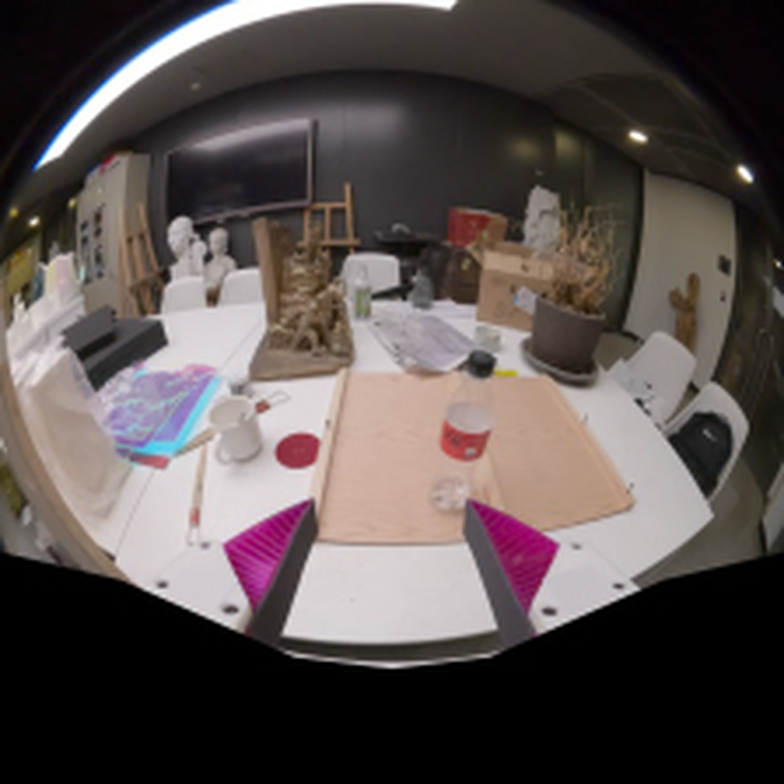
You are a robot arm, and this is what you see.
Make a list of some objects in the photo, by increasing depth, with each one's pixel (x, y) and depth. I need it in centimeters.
1. plastic bottle with red label: [467, 428], 32.7 cm
2. white mug: [236, 421], 51.2 cm
3. dark red round coaster: [299, 449], 52.2 cm
4. colorful art print: [152, 411], 52.2 cm
5. brown sculpture: [309, 334], 73.9 cm
6. cardboard box: [509, 267], 98.7 cm
7. white chair: [239, 288], 153.4 cm
8. white chair: [180, 295], 157.5 cm
9. white chair: [383, 271], 186.3 cm
10. cardboard box: [463, 225], 202.4 cm

